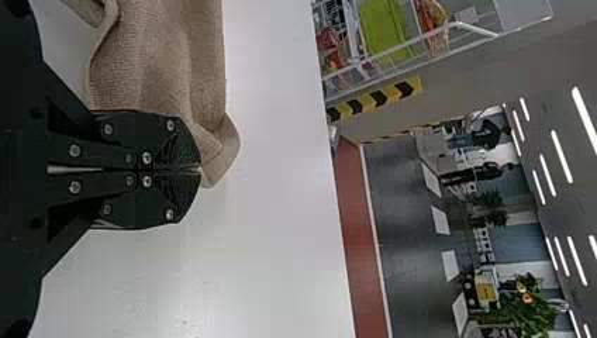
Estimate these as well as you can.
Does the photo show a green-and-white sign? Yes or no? No
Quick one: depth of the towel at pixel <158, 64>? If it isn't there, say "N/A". 9.3 inches
